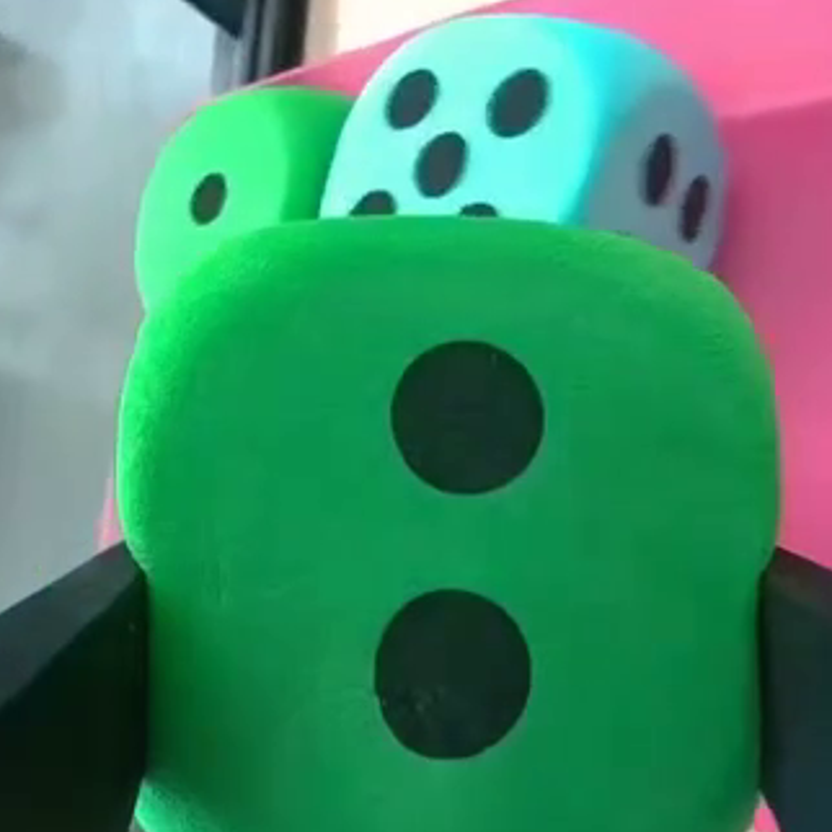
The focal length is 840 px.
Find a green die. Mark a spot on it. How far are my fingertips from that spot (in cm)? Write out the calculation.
Where the fingertips would meet: at (446, 560), depth ≈ 11.0 cm
Green die: at (450, 466), depth ≈ 9.1 cm
Forward = object depth - fingertip depth = 9.1 - 11.0 = -1.9 cm
Right of the fingertips ≈ -0.1 cm
Down from the fingertips ≈ -1.3 cm
Straight-line distance = sqrt(forward^2 + right^2 + down^2) = sqrt((-1.9)^2 + (-0.1)^2 + (-1.3)^2) = 2.3 cm
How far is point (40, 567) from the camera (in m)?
2.031
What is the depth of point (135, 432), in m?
0.093
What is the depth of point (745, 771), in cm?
8.8
